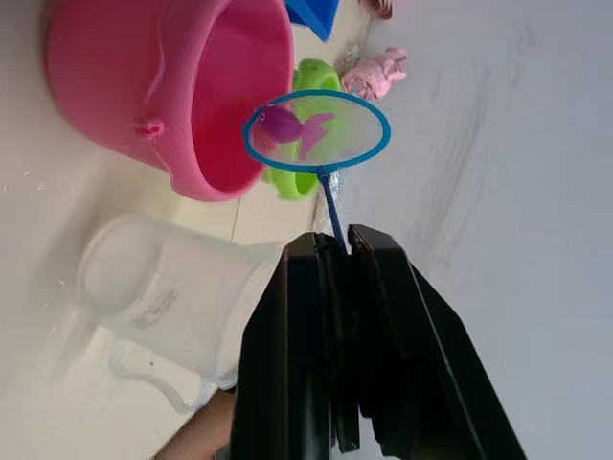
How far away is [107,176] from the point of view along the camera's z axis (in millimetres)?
262

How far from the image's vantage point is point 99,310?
264mm

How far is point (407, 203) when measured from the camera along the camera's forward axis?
80.5 centimetres

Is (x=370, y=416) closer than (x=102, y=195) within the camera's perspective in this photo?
Yes

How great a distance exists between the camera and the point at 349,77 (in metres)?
0.63

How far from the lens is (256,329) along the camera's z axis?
6.5 centimetres

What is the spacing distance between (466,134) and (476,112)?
1.73 inches

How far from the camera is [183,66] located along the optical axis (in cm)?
15.7

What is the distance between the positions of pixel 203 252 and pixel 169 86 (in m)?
0.13

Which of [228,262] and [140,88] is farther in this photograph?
[228,262]

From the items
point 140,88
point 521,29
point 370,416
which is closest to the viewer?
point 370,416

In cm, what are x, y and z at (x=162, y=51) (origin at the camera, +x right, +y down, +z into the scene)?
(-6.1, -7.5, 16.0)

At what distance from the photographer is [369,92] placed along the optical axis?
0.64 metres

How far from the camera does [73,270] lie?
261 mm

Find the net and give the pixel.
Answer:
(316, 130)

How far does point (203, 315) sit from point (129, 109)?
131 millimetres

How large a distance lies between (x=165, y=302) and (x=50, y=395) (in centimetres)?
12.6

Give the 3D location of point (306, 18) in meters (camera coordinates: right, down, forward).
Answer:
(0.001, -0.154, 0.276)
